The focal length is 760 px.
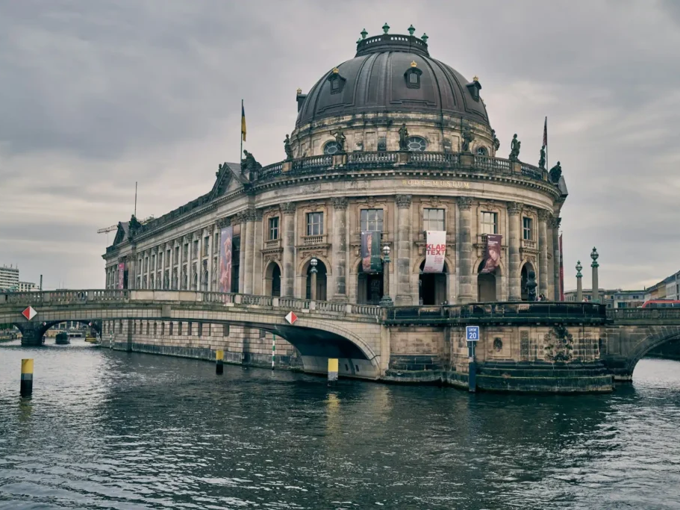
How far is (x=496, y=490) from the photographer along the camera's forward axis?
936 inches

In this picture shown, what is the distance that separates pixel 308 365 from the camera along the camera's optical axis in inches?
2497

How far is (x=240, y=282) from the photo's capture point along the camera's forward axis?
7506cm

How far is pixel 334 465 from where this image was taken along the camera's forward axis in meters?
27.1

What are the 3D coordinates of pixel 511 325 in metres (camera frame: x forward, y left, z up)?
(47.45, -10.79, -4.41)

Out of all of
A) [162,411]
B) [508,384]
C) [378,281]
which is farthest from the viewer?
[378,281]

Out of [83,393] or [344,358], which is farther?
[344,358]

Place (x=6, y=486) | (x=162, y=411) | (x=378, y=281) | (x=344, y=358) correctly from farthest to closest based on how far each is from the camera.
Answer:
1. (x=378, y=281)
2. (x=344, y=358)
3. (x=162, y=411)
4. (x=6, y=486)

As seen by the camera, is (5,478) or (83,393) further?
(83,393)

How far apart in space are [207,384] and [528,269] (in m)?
33.1

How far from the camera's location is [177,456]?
2836 centimetres

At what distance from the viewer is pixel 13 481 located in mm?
24356

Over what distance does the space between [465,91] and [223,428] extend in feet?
179

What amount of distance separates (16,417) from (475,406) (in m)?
23.2

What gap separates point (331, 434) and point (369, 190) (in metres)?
35.0

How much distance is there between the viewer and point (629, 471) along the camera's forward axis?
26593 millimetres

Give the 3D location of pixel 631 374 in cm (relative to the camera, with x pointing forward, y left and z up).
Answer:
(5756, -2230, -912)

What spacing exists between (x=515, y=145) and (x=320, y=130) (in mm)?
20162

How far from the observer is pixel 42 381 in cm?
5475

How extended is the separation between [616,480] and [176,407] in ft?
78.9

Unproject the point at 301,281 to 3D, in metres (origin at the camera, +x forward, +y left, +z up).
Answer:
(69.26, 3.47, -2.38)

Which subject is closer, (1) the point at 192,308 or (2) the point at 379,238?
(1) the point at 192,308

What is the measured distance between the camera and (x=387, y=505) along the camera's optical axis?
2214 cm
